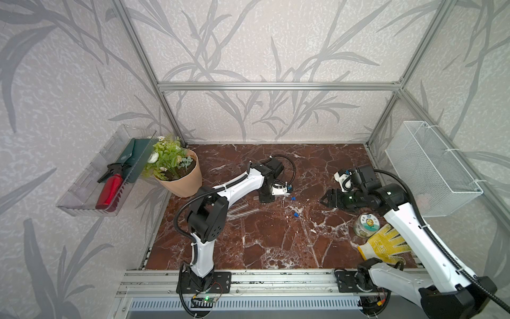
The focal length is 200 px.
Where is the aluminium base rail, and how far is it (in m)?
(319, 285), 0.748 m
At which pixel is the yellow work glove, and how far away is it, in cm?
(379, 246), 83.3 cm
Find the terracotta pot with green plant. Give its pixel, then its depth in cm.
(178, 170), 95.4 cm
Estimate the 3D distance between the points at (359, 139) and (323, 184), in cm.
45.6
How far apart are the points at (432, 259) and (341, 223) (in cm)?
50.4
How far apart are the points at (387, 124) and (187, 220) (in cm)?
112.3
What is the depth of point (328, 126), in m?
1.191
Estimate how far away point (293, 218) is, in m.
0.920
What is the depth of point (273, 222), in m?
0.908
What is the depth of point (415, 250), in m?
0.448
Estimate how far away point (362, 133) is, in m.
1.217
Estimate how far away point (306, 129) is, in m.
1.205
